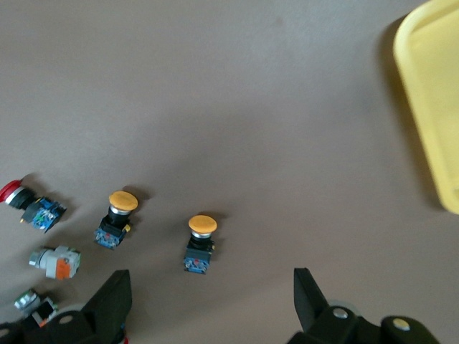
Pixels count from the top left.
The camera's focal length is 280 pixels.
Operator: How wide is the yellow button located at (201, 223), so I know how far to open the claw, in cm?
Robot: 3.8 cm
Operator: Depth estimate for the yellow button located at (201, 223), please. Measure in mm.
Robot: 382 mm
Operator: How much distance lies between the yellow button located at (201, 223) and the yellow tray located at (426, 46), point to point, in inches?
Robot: 13.8 in
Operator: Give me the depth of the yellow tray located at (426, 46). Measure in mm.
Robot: 322 mm
